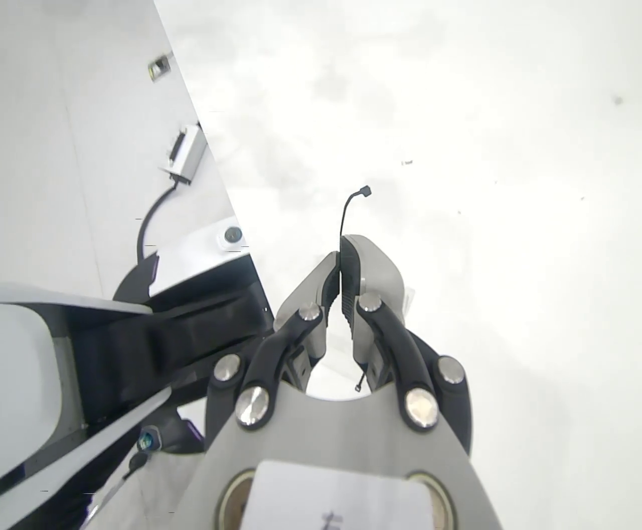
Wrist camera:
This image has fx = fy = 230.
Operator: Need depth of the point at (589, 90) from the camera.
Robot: 22.7 cm
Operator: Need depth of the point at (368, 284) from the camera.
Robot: 9.1 cm
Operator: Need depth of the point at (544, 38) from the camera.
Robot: 24.0 cm
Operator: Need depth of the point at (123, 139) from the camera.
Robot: 121.8 cm
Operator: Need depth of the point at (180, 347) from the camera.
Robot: 54.2 cm
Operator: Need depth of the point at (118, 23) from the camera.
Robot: 135.2 cm
